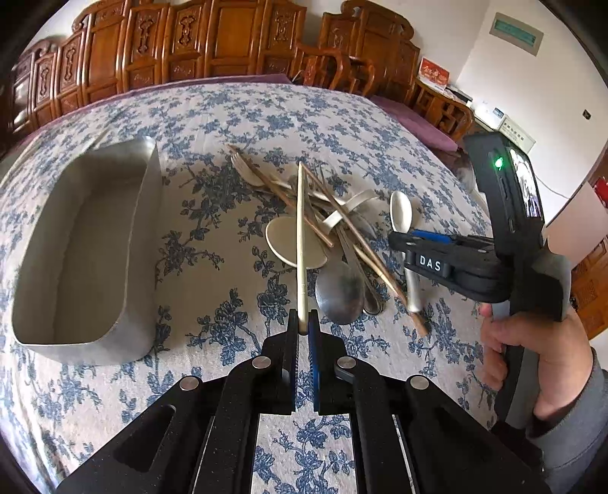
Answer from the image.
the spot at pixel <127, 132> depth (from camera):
10.6 inches.
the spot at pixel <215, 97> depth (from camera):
15.3 inches.
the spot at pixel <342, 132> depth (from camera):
14.9 inches.
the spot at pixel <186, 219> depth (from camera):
7.8 inches.
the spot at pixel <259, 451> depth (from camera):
4.4 inches.
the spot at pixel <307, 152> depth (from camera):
12.1 inches.
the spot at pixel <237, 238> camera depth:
7.9 inches.
